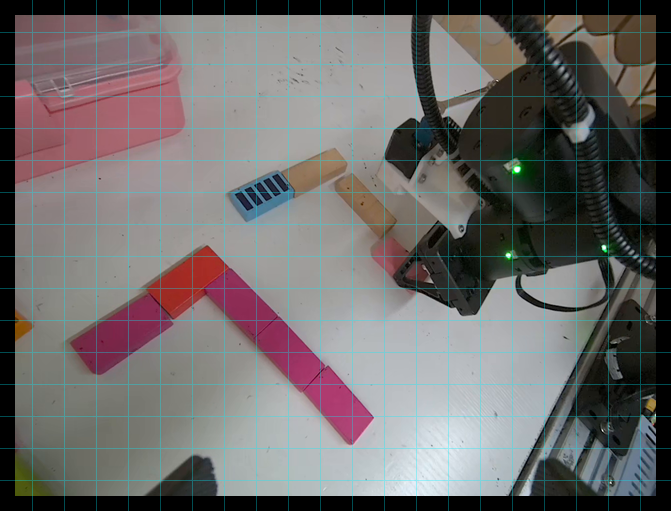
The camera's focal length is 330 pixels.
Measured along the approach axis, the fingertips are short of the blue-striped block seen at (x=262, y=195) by 277 mm.
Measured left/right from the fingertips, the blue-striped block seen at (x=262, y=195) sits 115 mm left.
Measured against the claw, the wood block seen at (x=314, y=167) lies left.
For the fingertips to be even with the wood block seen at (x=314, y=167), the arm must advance 326 mm.
